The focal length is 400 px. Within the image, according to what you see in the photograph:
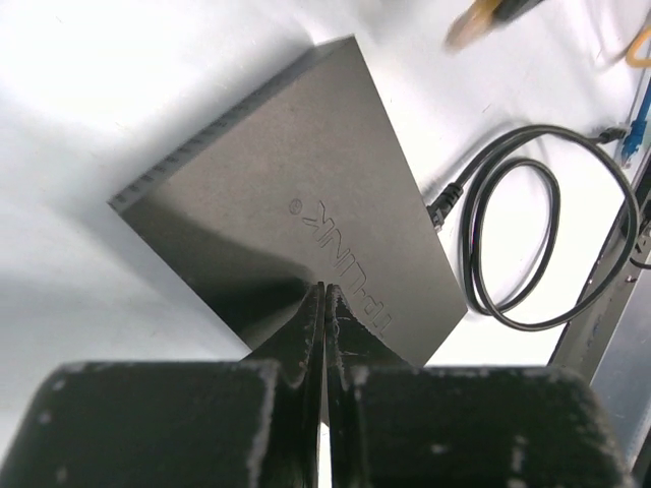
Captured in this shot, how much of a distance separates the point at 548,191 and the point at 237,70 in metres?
0.256

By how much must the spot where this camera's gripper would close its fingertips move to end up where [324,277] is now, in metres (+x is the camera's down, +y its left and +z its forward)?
(-0.006, 0.000, 0.009)

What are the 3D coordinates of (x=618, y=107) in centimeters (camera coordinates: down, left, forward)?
(-11.9, -24.6, 33.4)

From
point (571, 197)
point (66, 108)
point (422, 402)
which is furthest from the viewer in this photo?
point (571, 197)

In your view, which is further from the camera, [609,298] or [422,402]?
[609,298]

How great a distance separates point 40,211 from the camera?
121 millimetres

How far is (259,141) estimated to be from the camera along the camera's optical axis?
128mm

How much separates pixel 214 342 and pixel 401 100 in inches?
5.61

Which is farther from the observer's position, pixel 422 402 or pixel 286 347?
pixel 286 347

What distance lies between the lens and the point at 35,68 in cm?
11.3

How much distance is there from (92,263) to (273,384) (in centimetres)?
12.2

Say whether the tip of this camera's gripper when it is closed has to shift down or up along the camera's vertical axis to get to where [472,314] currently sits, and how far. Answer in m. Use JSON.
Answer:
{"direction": "down", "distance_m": 0.030}

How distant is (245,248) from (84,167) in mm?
57

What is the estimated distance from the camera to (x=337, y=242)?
0.517 ft

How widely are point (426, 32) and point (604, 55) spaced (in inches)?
7.78

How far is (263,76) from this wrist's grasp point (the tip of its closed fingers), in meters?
0.086

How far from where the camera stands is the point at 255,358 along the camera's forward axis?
82mm

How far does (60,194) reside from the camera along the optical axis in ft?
0.404

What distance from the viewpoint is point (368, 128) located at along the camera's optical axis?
0.152 meters

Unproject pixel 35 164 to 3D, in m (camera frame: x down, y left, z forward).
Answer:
(-0.025, 0.088, 0.118)

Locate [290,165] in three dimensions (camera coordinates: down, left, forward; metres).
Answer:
(-0.028, 0.013, 0.137)

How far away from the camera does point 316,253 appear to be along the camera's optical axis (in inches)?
6.03

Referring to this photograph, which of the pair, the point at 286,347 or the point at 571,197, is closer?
the point at 286,347

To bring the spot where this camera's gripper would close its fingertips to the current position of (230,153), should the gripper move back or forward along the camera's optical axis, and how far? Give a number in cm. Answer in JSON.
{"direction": "back", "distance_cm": 2.6}

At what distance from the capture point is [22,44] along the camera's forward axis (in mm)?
110

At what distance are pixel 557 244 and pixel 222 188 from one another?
12.08 inches

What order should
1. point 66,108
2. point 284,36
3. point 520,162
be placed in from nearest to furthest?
point 66,108 → point 284,36 → point 520,162
